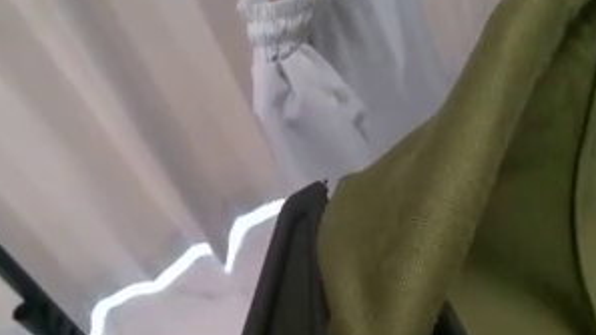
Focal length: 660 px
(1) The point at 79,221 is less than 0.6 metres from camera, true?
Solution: no
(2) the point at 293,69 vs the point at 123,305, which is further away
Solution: the point at 123,305
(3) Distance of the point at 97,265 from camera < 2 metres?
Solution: yes
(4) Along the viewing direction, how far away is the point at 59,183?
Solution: about 1.39 metres
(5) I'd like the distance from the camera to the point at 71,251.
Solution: about 1.49 metres
